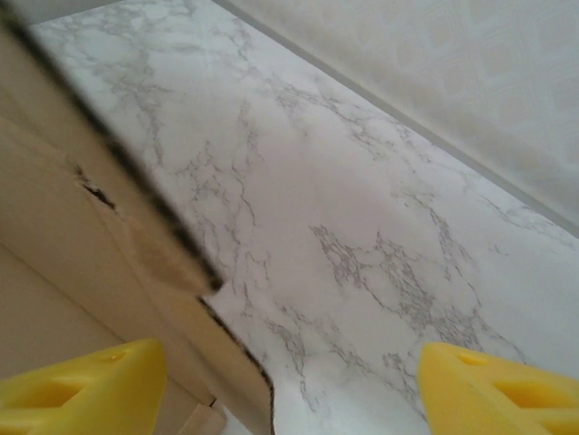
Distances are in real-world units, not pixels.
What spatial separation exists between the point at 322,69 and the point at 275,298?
0.33 metres

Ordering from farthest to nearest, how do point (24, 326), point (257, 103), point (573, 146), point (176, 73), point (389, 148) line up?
point (176, 73), point (257, 103), point (389, 148), point (573, 146), point (24, 326)

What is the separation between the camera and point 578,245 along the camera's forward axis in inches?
11.66

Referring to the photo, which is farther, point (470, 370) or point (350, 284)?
point (350, 284)

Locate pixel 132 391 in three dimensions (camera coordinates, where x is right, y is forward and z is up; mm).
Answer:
(-34, 76, -38)

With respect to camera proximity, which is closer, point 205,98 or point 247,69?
point 205,98

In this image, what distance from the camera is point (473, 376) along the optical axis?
7.0cm

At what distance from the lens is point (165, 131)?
386 millimetres

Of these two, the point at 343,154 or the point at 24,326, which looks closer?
the point at 24,326

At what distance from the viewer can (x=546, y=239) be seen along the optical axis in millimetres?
299

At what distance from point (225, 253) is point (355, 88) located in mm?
272

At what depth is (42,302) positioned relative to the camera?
265mm

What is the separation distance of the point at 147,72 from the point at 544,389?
50.4 cm

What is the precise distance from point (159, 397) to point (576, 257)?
33.3 cm

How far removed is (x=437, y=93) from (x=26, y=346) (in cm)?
42.7

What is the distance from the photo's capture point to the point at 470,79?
13.43 inches

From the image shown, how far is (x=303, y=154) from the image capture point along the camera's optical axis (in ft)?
1.19

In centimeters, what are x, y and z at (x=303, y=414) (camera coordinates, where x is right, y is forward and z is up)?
(0.8, 22.0, -12.2)

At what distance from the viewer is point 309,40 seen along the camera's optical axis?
501 millimetres

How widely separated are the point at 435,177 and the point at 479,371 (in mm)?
298

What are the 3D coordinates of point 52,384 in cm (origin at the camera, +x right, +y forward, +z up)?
(-4.7, 7.1, -3.3)

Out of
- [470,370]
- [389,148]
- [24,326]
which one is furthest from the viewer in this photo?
[389,148]

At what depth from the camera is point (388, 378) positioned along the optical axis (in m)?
0.23
